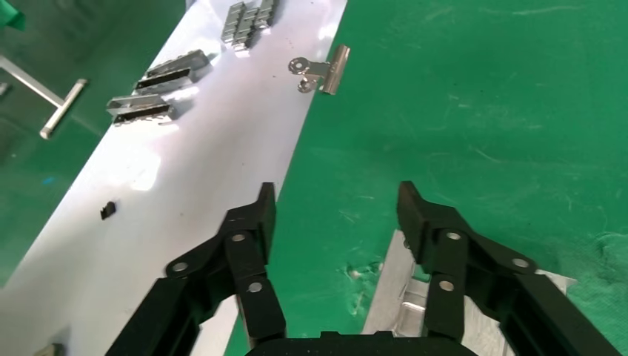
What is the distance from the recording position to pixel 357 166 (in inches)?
12.45

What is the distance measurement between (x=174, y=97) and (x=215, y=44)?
15.1 centimetres

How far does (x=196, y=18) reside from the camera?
0.760 meters

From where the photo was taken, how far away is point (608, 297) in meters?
0.220

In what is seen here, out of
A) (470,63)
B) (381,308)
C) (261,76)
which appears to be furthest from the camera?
(261,76)

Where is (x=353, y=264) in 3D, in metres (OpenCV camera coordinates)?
(0.033, 0.071, 0.276)

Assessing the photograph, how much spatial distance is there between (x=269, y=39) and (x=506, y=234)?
1.860 ft

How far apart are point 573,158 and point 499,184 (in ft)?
0.207

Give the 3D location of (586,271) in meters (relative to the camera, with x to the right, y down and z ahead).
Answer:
(0.196, 0.064, 0.230)

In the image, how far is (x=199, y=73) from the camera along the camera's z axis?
0.650 metres

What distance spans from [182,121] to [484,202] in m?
0.513

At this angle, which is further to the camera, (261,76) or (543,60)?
(261,76)

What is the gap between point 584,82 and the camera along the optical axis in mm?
293

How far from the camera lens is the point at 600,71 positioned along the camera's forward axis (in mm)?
294

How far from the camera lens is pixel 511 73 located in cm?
31.7

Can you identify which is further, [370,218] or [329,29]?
[329,29]

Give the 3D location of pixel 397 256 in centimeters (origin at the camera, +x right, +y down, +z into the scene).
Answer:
(6.8, 6.1, 26.6)

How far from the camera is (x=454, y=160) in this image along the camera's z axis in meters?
0.292

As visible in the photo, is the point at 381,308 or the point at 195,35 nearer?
the point at 381,308

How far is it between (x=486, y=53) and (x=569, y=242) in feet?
0.673

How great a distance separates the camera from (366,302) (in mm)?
259

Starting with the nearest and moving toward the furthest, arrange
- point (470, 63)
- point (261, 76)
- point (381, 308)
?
point (381, 308) < point (470, 63) < point (261, 76)

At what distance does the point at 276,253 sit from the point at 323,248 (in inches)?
1.79
